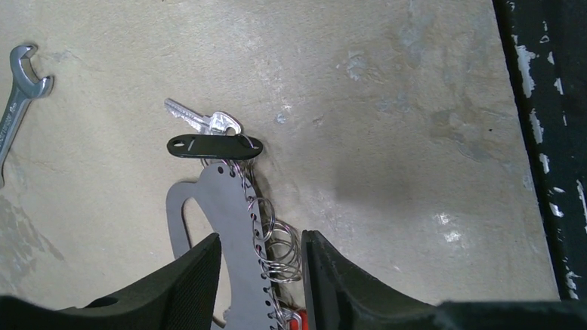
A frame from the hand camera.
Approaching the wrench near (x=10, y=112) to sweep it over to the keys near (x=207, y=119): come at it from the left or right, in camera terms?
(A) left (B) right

A

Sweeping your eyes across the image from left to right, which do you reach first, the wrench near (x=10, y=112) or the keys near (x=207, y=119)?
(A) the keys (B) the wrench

B

